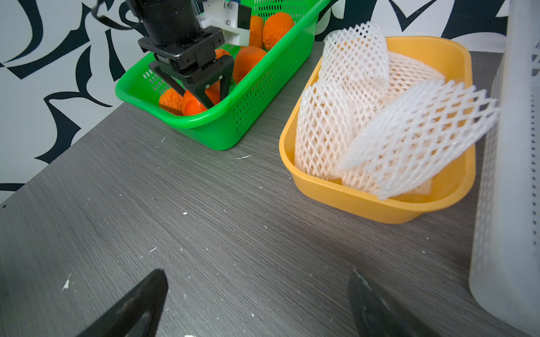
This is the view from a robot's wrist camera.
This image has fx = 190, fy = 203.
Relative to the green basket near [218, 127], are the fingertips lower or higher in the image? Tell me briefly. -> The fingertips are lower in the image.
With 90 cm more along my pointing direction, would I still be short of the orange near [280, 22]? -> no
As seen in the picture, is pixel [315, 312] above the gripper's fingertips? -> No.
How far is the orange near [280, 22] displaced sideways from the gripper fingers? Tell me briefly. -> Maybe 3.7 cm right.
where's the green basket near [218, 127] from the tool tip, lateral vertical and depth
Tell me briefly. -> It needs 5.8 cm left, 2.3 cm up and 18.8 cm forward.
